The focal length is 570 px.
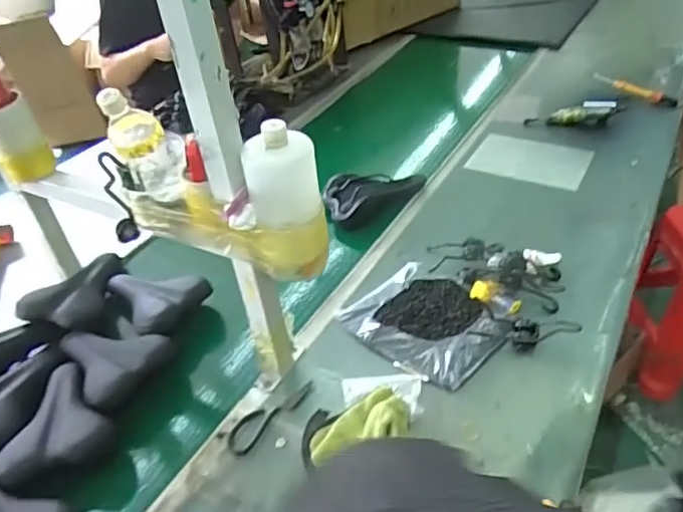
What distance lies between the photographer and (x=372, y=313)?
1.085 meters

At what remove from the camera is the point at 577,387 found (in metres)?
0.938

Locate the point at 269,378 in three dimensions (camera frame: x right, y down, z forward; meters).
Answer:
(-0.124, 0.213, 1.004)

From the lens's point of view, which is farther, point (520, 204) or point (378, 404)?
point (520, 204)

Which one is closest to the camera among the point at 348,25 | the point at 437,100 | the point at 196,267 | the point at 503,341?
the point at 503,341

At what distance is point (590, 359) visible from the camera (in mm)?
990

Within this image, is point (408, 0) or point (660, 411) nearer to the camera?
point (660, 411)

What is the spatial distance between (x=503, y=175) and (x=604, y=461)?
2.746 feet

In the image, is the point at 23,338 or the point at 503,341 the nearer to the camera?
the point at 503,341

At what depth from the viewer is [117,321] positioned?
4.094ft

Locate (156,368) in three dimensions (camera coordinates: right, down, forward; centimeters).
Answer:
(-32.4, 19.9, 103.0)

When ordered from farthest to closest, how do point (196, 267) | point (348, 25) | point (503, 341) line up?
1. point (348, 25)
2. point (196, 267)
3. point (503, 341)

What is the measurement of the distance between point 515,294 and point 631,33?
5.560 feet

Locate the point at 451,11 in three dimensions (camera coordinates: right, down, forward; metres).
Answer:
(0.471, -1.045, 2.427)

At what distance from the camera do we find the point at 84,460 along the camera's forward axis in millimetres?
861

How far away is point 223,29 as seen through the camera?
1.819 meters

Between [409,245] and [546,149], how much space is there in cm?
58.3

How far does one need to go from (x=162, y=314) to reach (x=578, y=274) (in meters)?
0.828

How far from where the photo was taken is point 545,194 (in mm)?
1369

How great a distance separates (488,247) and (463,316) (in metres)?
0.200

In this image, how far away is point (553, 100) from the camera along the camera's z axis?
1.724 m

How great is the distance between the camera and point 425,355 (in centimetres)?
99.8

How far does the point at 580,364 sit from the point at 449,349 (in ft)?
0.762
